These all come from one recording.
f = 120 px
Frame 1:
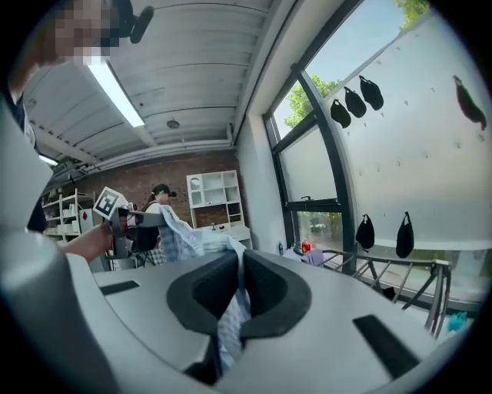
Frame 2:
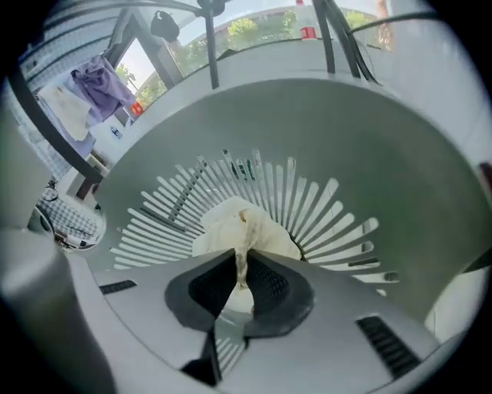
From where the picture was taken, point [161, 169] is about 15 centimetres away.
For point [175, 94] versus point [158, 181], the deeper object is point [175, 94].
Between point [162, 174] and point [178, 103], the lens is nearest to point [162, 174].
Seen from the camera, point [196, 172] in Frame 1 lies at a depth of 239 centimetres.
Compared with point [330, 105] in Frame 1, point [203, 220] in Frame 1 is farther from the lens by 158 centimetres.
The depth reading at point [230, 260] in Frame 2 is 9 centimetres.
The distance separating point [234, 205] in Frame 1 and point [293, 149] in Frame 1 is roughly 150 centimetres.
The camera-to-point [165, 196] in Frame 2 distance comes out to 19 centimetres.
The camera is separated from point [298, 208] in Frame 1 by 130 centimetres.
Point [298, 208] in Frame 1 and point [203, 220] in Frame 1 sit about 182 centimetres from each other.
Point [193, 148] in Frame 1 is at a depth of 222 centimetres.
